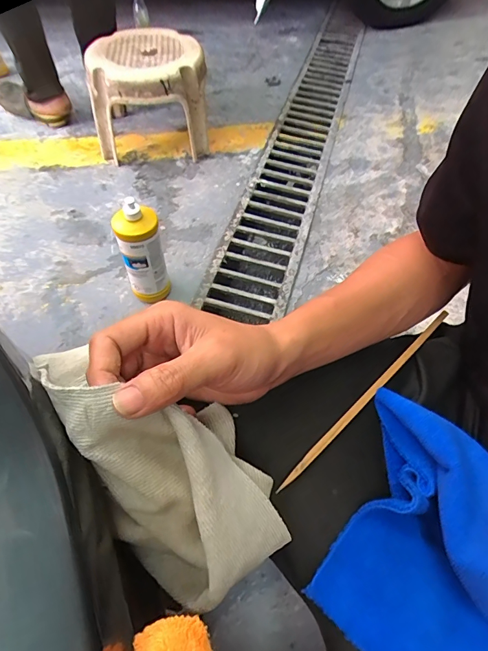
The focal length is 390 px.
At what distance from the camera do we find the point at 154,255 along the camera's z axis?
0.754 m

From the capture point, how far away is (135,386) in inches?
8.72

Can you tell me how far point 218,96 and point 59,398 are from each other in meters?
1.379

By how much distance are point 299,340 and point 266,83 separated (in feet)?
4.504

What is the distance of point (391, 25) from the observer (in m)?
1.543

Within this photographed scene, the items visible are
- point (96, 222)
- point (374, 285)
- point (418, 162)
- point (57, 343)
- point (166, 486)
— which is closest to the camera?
point (166, 486)

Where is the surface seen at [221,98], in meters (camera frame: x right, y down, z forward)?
(-0.075, -0.768, 1.324)

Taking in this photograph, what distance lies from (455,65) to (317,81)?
1.605ft

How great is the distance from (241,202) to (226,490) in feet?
2.946

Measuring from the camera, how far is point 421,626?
0.295 metres

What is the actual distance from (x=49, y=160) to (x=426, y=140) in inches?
44.42

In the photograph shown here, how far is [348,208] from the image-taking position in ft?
3.475

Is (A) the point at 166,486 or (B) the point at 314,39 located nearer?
(A) the point at 166,486

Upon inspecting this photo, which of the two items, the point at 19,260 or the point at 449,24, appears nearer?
the point at 19,260

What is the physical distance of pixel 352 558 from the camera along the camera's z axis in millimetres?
302

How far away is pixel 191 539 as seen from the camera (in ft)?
0.837

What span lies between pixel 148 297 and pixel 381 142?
886 millimetres

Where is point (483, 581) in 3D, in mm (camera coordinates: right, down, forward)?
(167, 179, 274)

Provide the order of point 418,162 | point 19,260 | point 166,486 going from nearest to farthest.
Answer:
point 166,486
point 19,260
point 418,162

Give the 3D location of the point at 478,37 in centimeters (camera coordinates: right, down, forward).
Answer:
(88.4, -108.7, 147.9)

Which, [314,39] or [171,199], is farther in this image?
[314,39]

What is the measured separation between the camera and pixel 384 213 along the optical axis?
1.037 meters

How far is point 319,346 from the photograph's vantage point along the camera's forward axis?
0.319m
